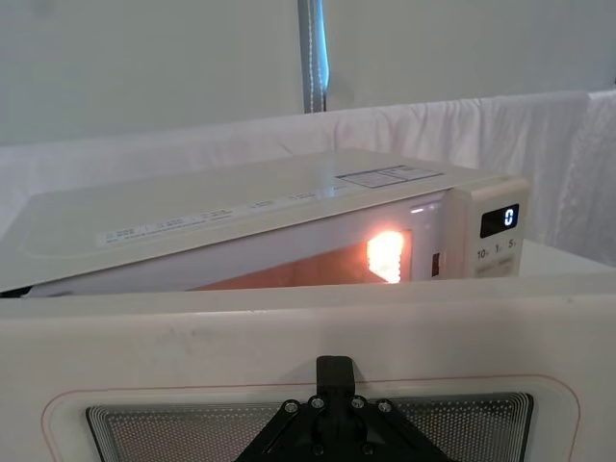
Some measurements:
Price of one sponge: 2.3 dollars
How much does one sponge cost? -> 2.3 dollars
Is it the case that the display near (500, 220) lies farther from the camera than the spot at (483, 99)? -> no
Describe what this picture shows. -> A white microwave with its door open and its inside light on is seen close up, with a black gripper at the bottom edge and white fabric behind.
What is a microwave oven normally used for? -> It is normally used for heating or cooking food.
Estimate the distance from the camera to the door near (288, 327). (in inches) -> 6.6 inches or so.
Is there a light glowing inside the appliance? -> Yes, a bright orange light is glowing inside it.
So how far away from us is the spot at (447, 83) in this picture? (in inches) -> Somewhere near 40.4 inches.
